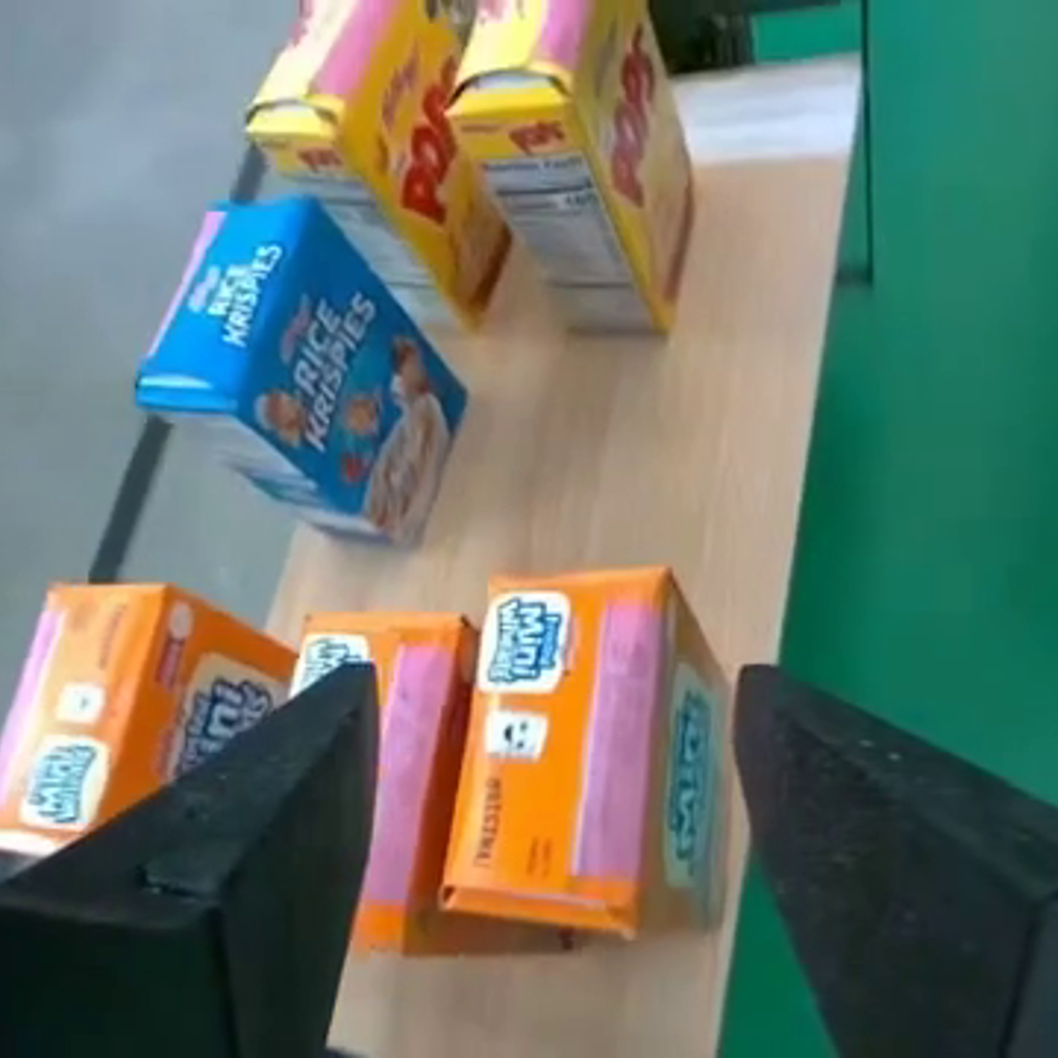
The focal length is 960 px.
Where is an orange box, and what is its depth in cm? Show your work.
Pixel: (592, 789)
Edge pixels: (582, 925), (592, 573)
Apparent span = √((592 − 582)² + (925 − 573)²) = 352 px
Real span ≈ 7.0 cm
Depth = focal length × real span / apparent span = 960 × 7.0 / 352 = 19.1 cm
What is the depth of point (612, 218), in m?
0.308
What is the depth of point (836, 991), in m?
0.082
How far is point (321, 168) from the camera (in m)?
0.317
